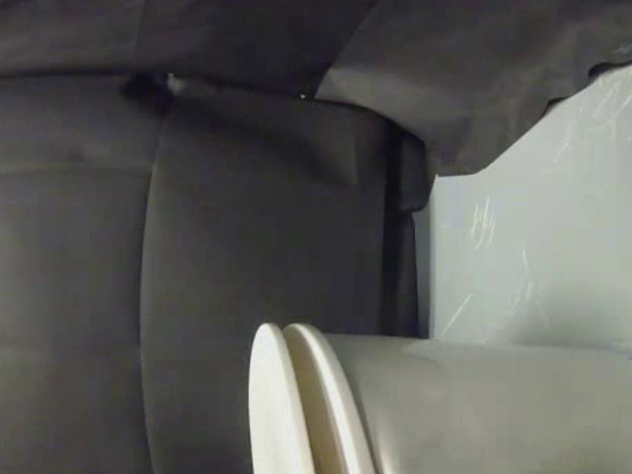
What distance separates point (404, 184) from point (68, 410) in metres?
0.785

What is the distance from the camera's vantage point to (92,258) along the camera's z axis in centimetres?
67.2

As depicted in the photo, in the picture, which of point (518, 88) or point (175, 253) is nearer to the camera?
point (518, 88)

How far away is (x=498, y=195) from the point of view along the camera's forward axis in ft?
2.153

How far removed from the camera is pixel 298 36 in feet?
2.107

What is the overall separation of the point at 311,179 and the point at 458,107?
0.289 metres

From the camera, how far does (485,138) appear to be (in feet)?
2.287

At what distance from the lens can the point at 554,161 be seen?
528 millimetres

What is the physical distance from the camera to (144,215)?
70.2 cm

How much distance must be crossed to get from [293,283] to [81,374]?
0.410 m

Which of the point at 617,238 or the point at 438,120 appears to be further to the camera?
the point at 438,120

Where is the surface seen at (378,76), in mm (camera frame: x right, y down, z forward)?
(92, -320, 722)

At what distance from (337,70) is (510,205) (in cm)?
39.8

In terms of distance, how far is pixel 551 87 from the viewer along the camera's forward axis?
1.766 feet

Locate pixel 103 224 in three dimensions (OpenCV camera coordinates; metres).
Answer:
(-0.344, -0.042, 0.681)

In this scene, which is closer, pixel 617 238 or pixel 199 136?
pixel 617 238

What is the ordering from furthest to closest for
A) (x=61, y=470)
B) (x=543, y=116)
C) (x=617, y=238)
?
(x=61, y=470) > (x=543, y=116) > (x=617, y=238)

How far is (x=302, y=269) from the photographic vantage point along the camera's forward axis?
787 mm

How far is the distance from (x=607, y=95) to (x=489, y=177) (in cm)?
27.8

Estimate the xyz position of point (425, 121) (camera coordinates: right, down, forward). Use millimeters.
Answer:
(183, -245, 772)

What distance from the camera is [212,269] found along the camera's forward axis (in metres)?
0.733

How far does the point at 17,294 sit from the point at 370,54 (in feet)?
2.323

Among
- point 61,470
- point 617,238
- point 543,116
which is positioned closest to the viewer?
point 617,238
